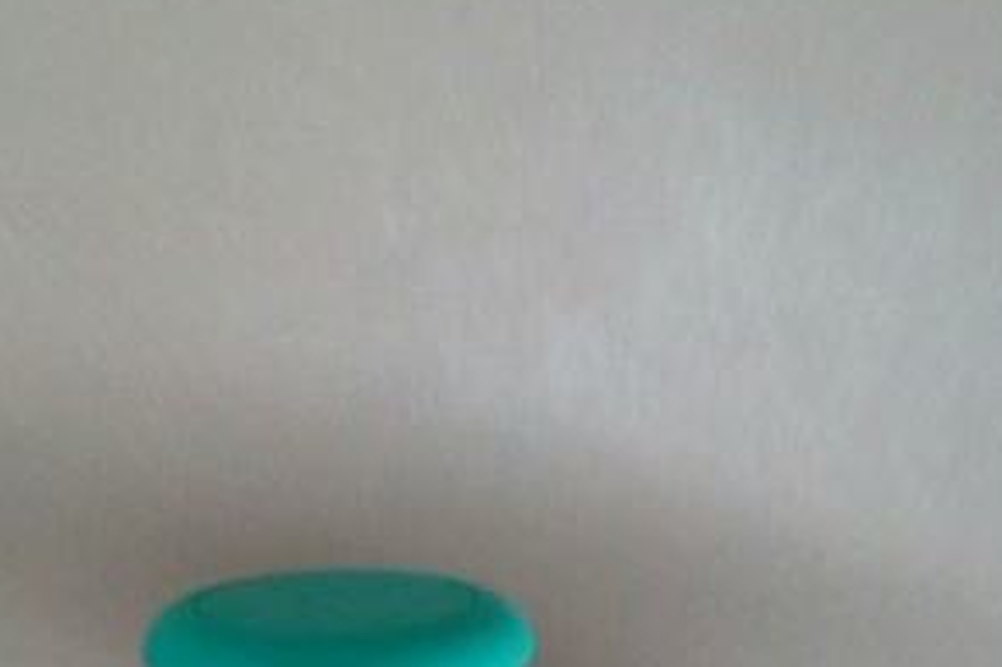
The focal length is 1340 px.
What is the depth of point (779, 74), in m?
0.213
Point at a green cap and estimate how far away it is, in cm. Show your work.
Position in the image: (319, 665)
Endpoints: (146, 665), (523, 665)
Size in pixels = 523 - 146 = 377 px
Physical size ≈ 4.1 cm
Depth = focal length · physical size / size in pixels = 1340 · 4.1 / 377 = 14.6 cm
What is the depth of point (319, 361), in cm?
22.2
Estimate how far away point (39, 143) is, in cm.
22.3
